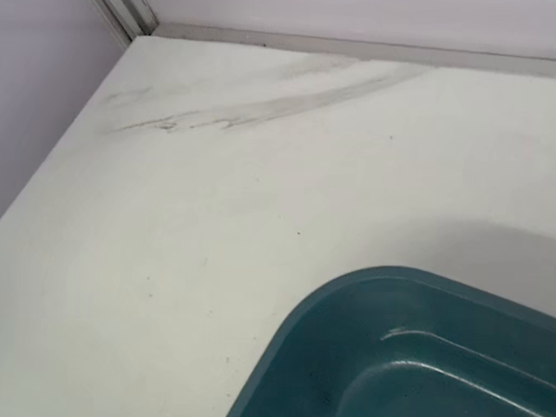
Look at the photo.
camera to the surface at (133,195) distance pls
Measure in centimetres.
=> Around 42.3 cm
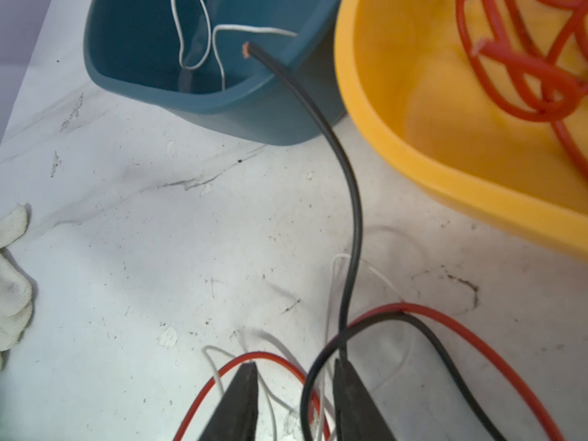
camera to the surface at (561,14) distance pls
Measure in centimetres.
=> Around 10.9 cm
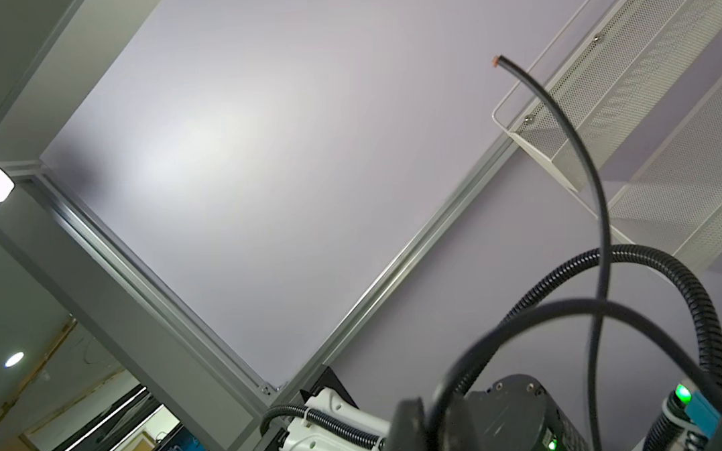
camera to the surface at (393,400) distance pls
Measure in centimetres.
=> Around 73.2 cm
